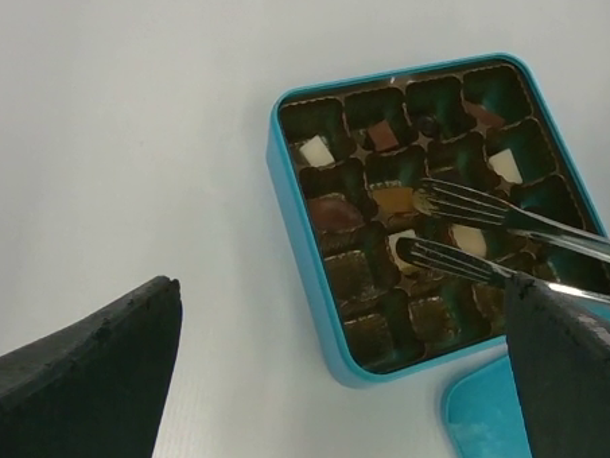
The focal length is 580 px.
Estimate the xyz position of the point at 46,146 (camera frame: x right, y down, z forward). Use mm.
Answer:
(-168, -54, 391)

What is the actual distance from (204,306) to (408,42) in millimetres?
255

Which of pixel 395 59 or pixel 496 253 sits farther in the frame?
pixel 395 59

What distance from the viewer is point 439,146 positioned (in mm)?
371

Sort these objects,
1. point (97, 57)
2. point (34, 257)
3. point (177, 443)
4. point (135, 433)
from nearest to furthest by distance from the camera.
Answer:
1. point (135, 433)
2. point (177, 443)
3. point (34, 257)
4. point (97, 57)

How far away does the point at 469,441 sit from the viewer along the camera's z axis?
0.354 meters

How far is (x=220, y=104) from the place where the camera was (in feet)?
1.357

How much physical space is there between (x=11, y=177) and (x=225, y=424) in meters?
0.206

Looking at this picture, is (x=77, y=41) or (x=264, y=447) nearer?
(x=264, y=447)

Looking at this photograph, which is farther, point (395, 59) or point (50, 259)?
point (395, 59)

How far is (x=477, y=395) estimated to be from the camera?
36.4 centimetres

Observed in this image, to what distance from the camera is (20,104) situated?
1.309 ft

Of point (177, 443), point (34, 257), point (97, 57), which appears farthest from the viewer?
point (97, 57)

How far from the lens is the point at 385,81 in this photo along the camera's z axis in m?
0.369

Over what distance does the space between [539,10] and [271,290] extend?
0.329 m

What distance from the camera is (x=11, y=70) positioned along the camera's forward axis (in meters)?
0.406

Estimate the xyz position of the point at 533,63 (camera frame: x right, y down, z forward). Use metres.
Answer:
(0.186, -0.134, 0.455)

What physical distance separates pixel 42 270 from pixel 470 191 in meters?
0.271

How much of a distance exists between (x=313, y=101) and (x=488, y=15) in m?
0.201

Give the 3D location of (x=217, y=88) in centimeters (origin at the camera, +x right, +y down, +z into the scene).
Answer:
(-6.2, -10.1, 41.8)

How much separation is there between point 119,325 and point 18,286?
285 millimetres

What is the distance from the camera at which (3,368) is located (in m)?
0.092

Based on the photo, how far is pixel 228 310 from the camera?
14.47 inches
